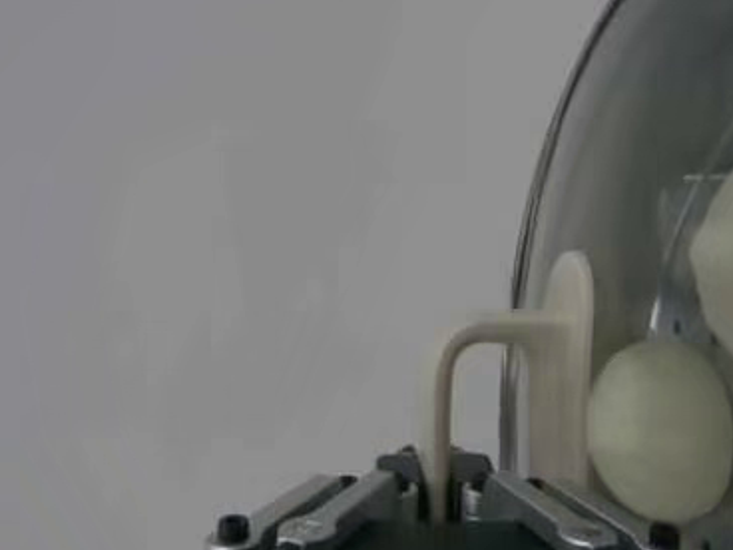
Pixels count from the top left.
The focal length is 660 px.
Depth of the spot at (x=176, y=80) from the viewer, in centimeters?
48.9
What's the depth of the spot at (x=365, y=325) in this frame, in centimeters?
51.2
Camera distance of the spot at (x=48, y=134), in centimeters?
48.6
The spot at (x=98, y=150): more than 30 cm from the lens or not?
Yes
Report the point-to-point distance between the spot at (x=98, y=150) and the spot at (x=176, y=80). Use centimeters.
7.6
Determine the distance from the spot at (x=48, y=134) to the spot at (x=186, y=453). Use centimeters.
25.5
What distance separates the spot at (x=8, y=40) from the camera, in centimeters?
47.9
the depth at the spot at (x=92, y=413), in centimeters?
50.4
